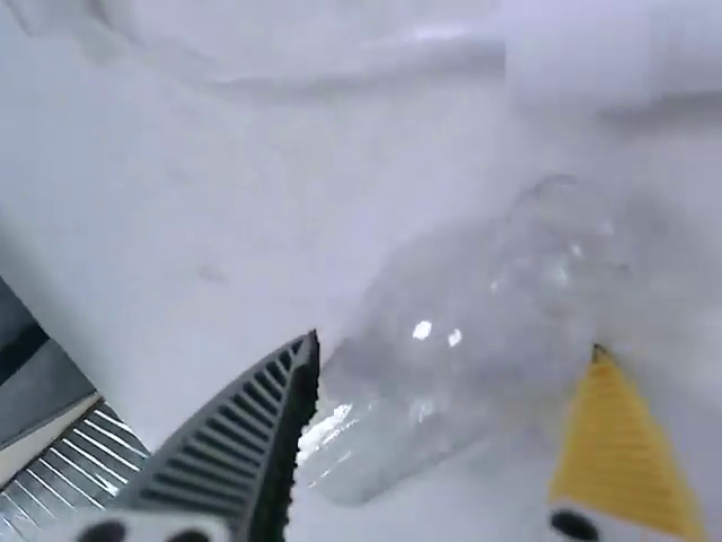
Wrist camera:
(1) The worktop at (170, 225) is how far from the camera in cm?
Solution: 20.4
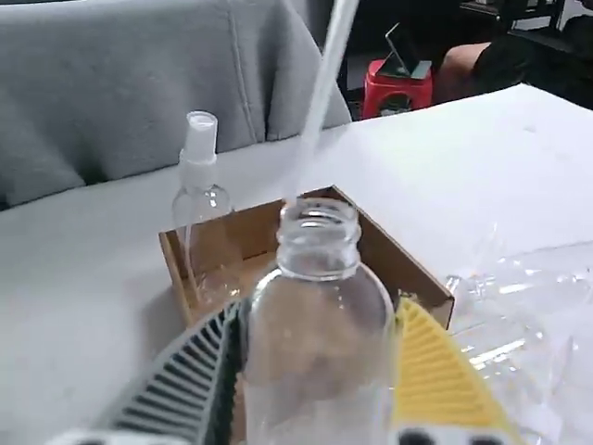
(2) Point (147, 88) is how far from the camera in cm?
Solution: 42.0
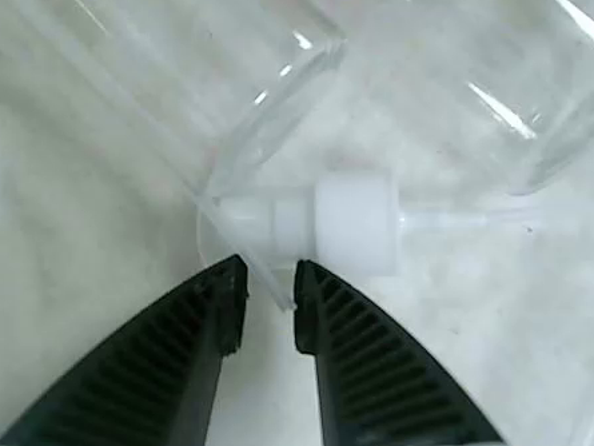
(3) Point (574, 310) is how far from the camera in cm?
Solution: 16.4
